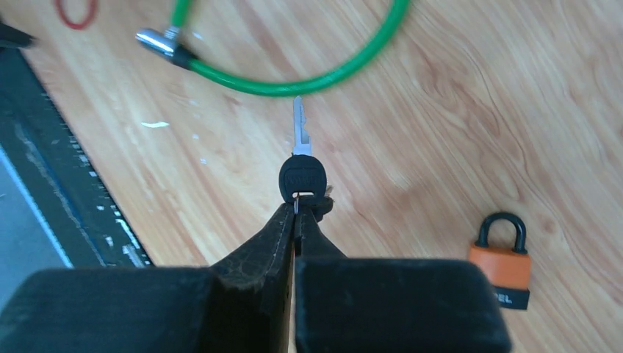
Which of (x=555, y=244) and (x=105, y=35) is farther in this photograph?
(x=105, y=35)

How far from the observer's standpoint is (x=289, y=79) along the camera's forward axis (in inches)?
11.45

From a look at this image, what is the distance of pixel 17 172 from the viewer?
427mm

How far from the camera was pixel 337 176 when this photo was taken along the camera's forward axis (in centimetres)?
29.0

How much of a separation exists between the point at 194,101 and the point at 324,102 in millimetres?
140

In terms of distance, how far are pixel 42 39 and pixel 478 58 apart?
19.10 inches

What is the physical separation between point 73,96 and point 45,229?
0.193 metres

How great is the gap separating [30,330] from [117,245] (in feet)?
1.400

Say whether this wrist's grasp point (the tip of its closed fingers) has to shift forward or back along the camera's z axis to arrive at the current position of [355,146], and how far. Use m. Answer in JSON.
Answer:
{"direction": "forward", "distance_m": 0.132}

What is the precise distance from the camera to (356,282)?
0.033 metres

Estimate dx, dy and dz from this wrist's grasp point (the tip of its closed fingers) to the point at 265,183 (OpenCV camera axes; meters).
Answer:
(-0.037, -0.009, 0.165)

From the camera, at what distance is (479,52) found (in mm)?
240

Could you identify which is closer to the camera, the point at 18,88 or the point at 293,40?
the point at 293,40

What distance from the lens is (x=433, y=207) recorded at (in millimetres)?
267

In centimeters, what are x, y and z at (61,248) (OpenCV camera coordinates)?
(-33.6, 10.0, 42.4)

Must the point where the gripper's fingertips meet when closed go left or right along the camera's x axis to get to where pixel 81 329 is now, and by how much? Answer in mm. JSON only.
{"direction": "left", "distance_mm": 16}

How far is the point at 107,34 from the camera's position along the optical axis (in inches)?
13.80

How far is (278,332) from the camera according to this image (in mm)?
79

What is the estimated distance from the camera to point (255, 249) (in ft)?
0.305

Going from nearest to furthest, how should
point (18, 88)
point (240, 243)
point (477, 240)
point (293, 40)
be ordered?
1. point (477, 240)
2. point (293, 40)
3. point (240, 243)
4. point (18, 88)

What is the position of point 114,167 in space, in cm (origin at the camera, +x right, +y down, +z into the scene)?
(-23.3, -0.9, 37.6)

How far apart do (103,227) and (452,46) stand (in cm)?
43.4

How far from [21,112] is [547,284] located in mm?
614

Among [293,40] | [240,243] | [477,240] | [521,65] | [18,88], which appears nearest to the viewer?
[521,65]

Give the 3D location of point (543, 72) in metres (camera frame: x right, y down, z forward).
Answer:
(0.173, -0.075, 0.229)

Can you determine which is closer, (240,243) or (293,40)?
(293,40)

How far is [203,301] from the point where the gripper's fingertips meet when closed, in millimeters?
112
